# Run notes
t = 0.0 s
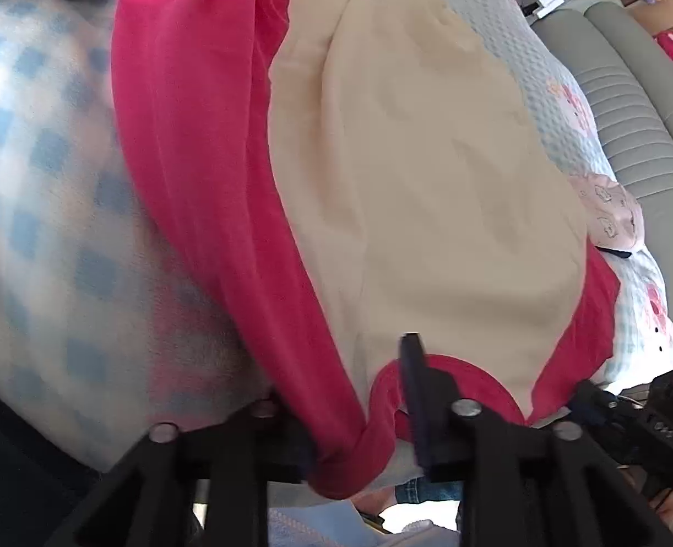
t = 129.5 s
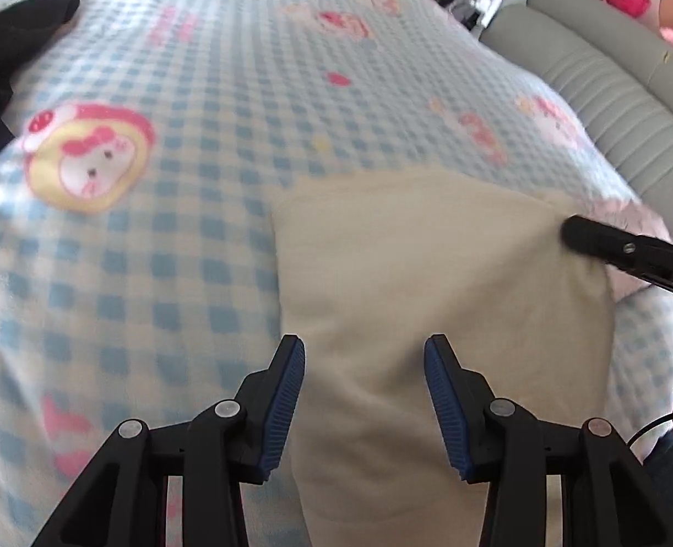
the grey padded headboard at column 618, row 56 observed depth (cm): 61
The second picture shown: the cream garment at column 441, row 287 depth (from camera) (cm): 14
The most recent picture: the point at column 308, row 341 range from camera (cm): 15
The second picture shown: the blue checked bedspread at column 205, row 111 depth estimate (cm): 26
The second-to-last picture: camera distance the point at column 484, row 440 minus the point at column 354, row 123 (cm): -12
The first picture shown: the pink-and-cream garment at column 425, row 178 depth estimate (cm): 21
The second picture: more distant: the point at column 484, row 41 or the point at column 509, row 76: point at column 484, row 41
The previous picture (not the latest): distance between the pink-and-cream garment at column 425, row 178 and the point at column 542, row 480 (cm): 19
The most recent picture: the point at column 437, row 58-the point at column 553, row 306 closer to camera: point at column 553, row 306
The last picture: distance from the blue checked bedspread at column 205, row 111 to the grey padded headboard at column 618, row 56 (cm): 118
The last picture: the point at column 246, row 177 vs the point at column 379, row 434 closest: point at column 379, row 434
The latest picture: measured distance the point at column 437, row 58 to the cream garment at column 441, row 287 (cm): 69
